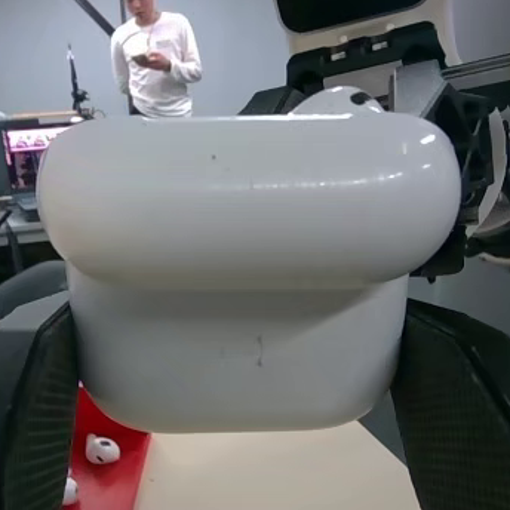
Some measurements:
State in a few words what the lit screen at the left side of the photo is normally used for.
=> Displaying images and information
Does the object at (251, 260) have a width larger than 30mm? (yes/no)
=> yes
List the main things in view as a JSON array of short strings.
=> ["glossy white case", "black gripper fingers", "white earbuds", "red surface", "person", "lit screen", "pale tabletop", "black and white machinery"]
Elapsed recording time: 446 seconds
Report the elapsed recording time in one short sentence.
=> The elapsed recording time is 446 seconds.
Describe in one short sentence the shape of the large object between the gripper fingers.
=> It is a smooth, rounded shape with a wide, pill-like upper part and a slightly narrower lower part.
